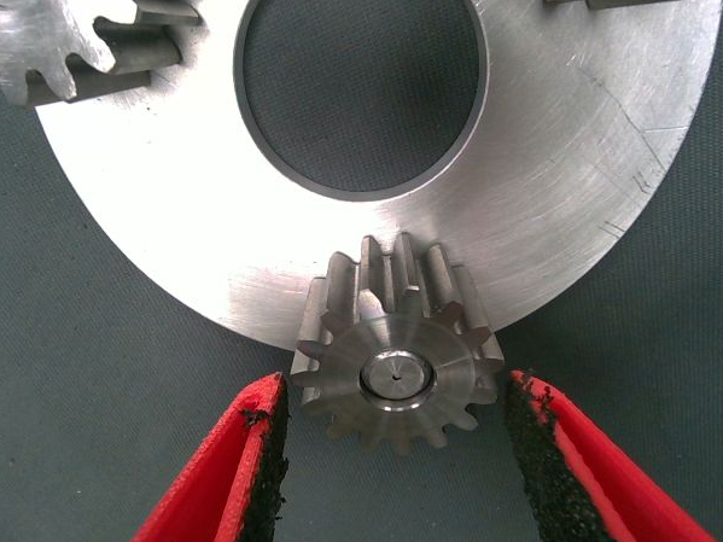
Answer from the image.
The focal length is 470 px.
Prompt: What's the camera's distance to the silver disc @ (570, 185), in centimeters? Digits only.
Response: 9.9

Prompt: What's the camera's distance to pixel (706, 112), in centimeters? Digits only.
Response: 10.0

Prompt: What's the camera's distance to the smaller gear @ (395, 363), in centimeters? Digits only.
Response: 8.9

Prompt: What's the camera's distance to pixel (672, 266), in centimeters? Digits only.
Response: 11.8

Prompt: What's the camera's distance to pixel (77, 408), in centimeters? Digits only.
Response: 14.0

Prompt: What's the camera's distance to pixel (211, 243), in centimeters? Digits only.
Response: 10.7

